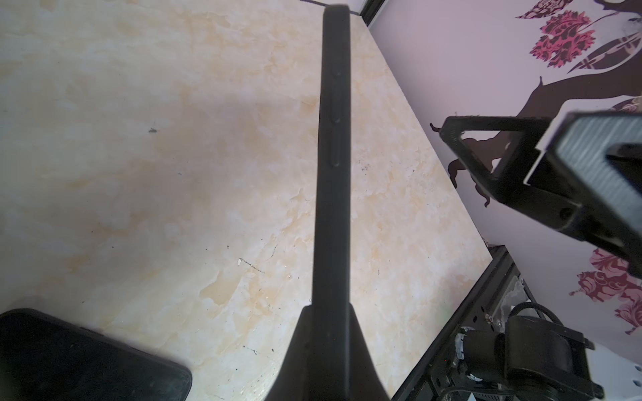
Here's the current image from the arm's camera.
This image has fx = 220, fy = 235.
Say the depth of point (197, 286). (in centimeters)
~23.6 cm

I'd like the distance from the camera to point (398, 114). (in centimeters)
~55.6 cm

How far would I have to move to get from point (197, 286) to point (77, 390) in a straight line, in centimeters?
~9.7 cm

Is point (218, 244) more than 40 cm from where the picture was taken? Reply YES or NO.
NO

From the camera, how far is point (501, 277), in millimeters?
~516 mm

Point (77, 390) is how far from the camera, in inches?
~6.8 in

